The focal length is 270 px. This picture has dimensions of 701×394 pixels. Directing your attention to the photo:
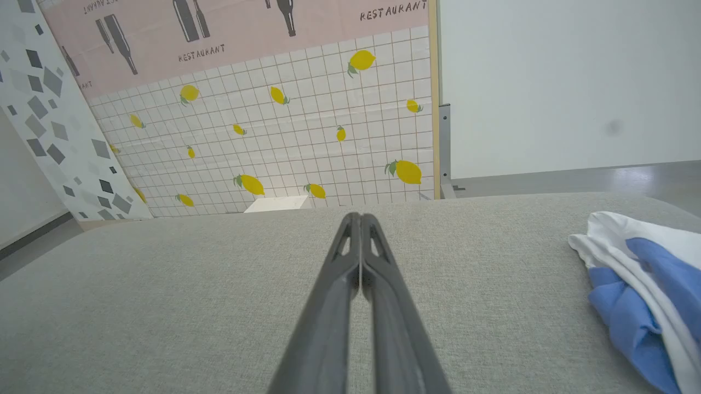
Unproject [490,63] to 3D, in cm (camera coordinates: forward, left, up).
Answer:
(86.0, -45.1, 43.0)

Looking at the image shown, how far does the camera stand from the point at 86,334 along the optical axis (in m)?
0.27

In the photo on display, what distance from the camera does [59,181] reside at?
1253mm

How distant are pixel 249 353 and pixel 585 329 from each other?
0.830ft

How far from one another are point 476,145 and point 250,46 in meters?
0.83

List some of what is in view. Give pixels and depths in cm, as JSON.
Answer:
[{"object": "garment", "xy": [641, 279], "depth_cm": 17.0}]

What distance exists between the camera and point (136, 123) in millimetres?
1004

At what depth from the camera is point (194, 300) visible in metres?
0.29

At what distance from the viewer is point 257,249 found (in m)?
0.36

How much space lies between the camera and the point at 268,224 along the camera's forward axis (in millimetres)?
418

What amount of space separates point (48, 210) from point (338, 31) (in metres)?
2.08

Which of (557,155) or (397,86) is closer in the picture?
(397,86)

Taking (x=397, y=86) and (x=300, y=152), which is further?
(x=300, y=152)

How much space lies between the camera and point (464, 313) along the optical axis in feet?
0.71

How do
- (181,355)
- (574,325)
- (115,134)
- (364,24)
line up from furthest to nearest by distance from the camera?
(115,134) > (364,24) > (181,355) > (574,325)

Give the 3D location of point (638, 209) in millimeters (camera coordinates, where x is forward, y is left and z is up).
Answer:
(317, -353, -16)

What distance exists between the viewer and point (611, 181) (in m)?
0.97

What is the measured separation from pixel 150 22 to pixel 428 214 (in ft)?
3.37
